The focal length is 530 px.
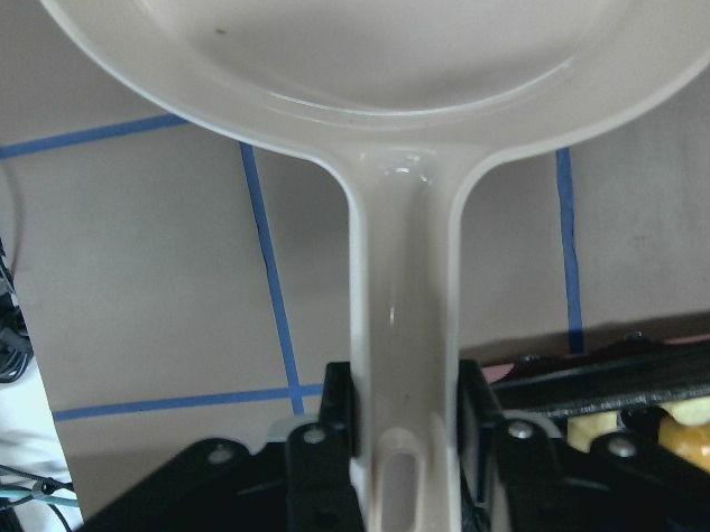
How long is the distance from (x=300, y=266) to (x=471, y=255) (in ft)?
0.459

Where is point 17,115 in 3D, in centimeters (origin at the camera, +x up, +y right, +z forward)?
(12.7, -28.5, 44.5)

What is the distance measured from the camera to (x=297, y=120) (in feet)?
0.552

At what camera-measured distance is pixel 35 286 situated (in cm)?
47.4

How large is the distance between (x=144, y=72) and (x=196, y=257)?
309 mm

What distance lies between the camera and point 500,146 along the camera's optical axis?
147mm

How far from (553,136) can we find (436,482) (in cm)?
10.2

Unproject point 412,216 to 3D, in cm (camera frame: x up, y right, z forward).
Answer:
(1.4, 1.6, 14.9)

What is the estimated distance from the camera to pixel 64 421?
49.8 centimetres

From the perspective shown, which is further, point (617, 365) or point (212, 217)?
point (212, 217)

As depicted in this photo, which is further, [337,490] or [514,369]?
[514,369]

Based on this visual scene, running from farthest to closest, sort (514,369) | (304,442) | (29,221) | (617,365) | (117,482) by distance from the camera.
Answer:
(117,482) → (29,221) → (514,369) → (617,365) → (304,442)

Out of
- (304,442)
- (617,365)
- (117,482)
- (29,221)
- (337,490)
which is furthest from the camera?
(117,482)

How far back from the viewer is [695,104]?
37.0 cm

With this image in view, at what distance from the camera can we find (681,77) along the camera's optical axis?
0.142 meters

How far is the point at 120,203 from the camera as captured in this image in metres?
0.447

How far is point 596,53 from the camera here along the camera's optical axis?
0.617ft

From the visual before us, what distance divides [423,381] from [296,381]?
0.326 meters

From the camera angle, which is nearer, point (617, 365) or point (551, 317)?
point (617, 365)

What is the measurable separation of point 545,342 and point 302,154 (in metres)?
0.334

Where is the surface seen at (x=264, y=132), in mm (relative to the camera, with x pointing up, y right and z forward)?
(37, -25, 146)

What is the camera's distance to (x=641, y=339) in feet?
1.312

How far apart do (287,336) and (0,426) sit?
38.7 cm
